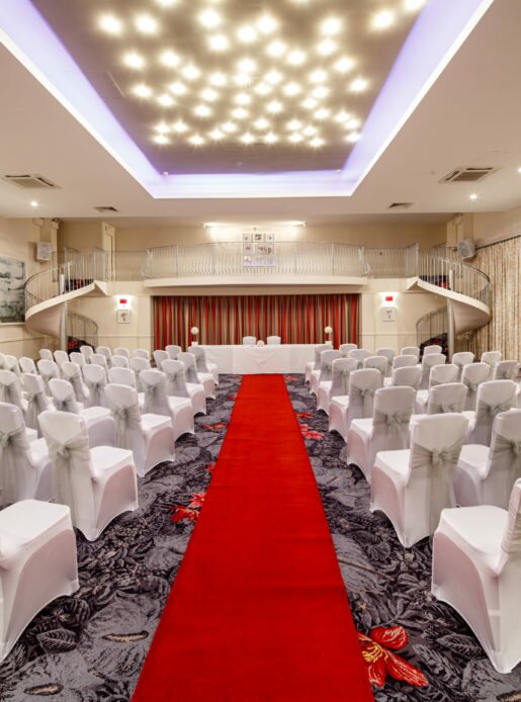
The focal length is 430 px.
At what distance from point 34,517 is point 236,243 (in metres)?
13.5

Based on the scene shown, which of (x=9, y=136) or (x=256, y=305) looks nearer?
(x=9, y=136)

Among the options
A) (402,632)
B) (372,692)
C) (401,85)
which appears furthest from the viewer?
(401,85)

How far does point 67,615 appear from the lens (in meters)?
2.18

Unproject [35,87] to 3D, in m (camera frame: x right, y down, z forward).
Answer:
(-2.64, -3.10, 5.07)

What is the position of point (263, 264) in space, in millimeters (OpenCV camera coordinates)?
(101, -2879, 14352)

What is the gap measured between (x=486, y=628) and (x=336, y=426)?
348cm

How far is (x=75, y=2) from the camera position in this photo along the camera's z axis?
14.9 feet

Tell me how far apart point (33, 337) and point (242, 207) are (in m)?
7.36

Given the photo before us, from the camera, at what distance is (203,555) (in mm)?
2645

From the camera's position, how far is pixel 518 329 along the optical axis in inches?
427

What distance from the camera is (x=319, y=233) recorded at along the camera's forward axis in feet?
51.3

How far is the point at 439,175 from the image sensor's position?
828 cm

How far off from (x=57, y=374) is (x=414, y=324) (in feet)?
35.9

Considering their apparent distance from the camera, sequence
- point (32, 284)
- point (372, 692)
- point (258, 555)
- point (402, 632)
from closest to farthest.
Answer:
point (372, 692) → point (402, 632) → point (258, 555) → point (32, 284)

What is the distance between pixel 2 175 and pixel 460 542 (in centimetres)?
928

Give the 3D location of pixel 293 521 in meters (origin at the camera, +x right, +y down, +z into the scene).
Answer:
(0.24, 1.22, 3.09)

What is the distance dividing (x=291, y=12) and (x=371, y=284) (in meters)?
9.62

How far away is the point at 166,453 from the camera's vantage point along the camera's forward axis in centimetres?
441

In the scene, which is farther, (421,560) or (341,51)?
(341,51)

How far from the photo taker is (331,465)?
14.2 feet

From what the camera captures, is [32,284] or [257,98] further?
[32,284]

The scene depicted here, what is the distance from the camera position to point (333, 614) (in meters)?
2.12
